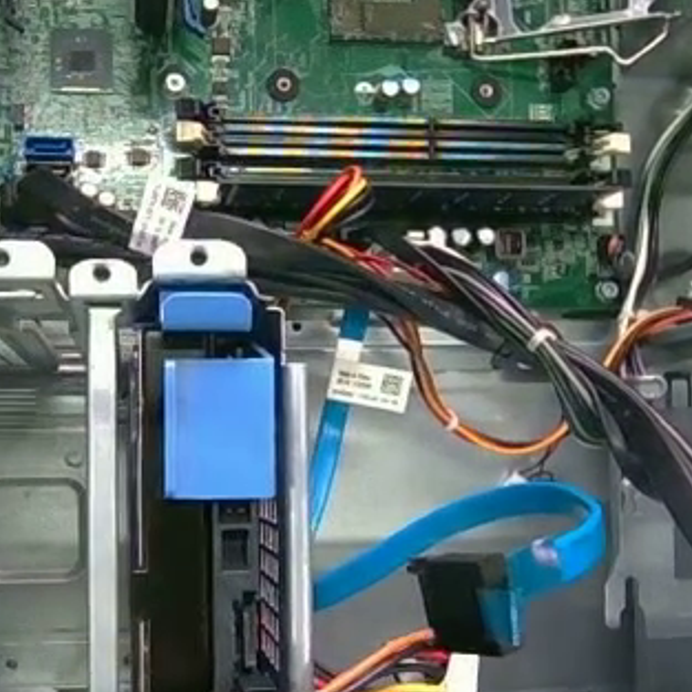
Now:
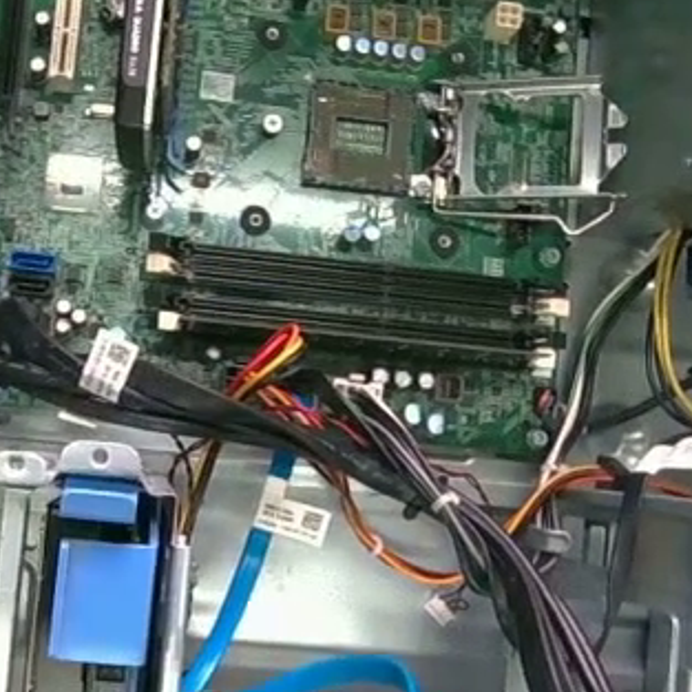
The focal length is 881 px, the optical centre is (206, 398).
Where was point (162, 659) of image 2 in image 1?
[289, 492]
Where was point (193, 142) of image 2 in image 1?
[210, 2]
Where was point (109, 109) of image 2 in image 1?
out of view
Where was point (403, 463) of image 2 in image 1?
[489, 304]
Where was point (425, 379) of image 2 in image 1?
[485, 234]
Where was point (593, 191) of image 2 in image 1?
[644, 13]
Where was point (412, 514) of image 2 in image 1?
[499, 364]
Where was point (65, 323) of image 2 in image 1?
hidden
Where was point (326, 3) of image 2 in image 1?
out of view
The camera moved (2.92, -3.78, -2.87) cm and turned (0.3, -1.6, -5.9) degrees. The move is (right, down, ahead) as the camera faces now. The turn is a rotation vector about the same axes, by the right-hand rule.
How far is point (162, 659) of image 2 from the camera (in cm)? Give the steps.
Match in image 1: (289, 492)
Lens distortion: small
Without the rotation = (289, 492) rotated by (-0.3, 1.6, 5.9) degrees = (304, 506)
Shift in y = 506 - 659 = -153 px
Pixels from centre = 506 - 398 = 108 px
Depth = (focal length * move down - pixels from centre * move ahead) / shift = (881 * (-3.78) - 108 * (-2.87)) / (-153) = (-3330.18 - (-309.96)) / (-153) = -3020.22 / (-153) = 19.7 cm
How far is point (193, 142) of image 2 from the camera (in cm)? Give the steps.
Match in image 1: (210, 2)
Lens distortion: small
Without the rotation = (210, 2) rotated by (-0.3, 1.6, 5.9) degrees = (275, 11)
Shift in y = 11 - 142 = -131 px
Pixels from centre = 11 - 398 = -387 px
Depth = (focal length * move down - pixels from centre * move ahead) / shift = (881 * (-3.78) - (-387) * (-2.87)) / (-131) = (-3330.18 - 1110.69) / (-131) = -4440.87 / (-131) = 33.9 cm
